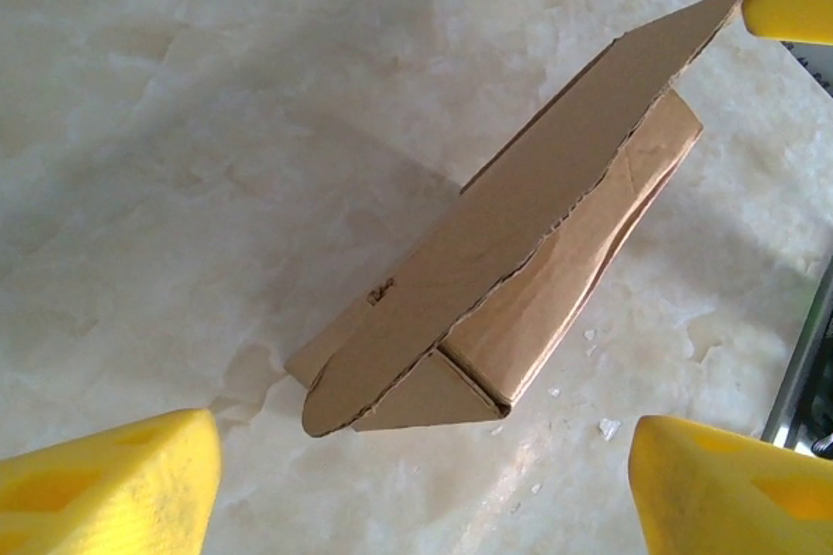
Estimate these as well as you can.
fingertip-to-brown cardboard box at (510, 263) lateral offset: Right by 20 mm
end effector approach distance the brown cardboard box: 45 mm
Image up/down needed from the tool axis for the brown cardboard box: Up
